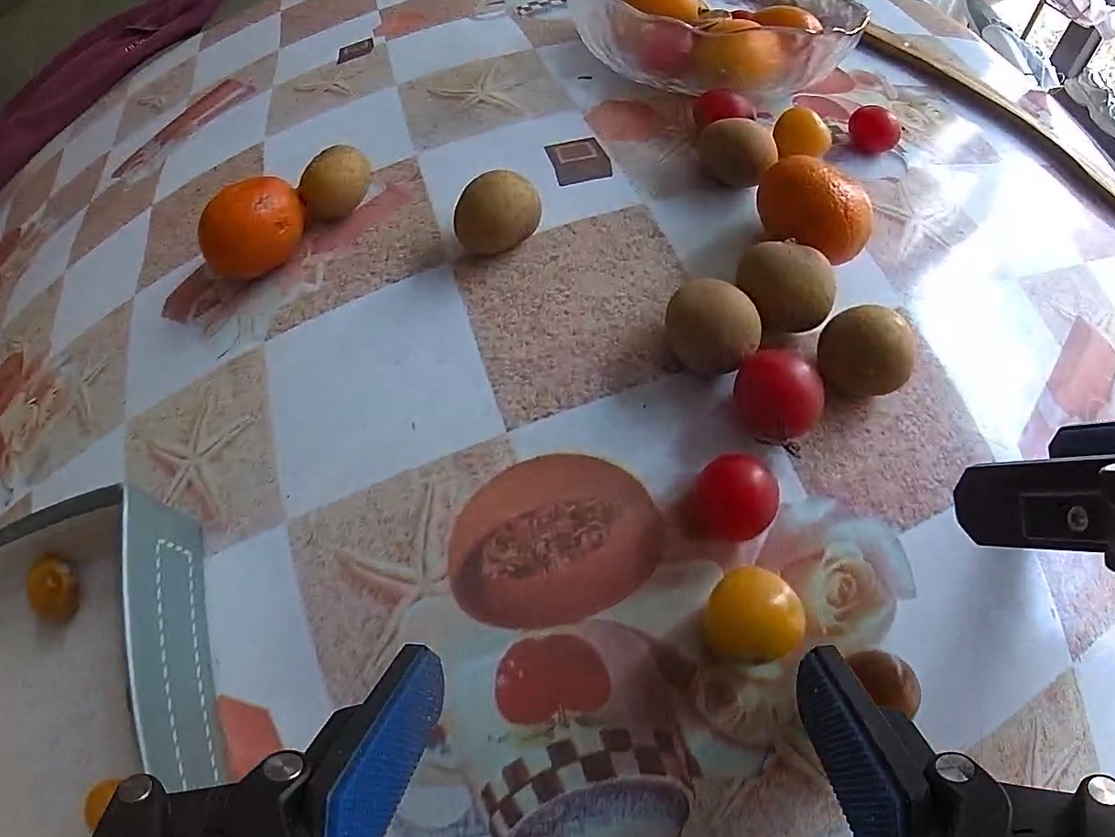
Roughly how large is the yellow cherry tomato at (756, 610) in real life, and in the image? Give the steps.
True size ≈ 2.0 cm
Endpoints: (747, 660), (764, 569)
Size in the image = √((764 - 747)² + (660 - 569)²) = 93 px
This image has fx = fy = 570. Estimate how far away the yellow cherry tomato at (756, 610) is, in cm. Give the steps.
Depth = focal length · true size / size in the image = 570 · 2.0 / 93 = 12.3 cm
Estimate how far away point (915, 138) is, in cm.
18.9
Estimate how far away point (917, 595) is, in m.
0.132
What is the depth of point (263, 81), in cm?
19.8
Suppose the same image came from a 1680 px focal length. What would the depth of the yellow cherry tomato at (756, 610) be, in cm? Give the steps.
Depth = focal length · true size / size in the image = 1680 · 2.0 / 93 = 36.1 cm
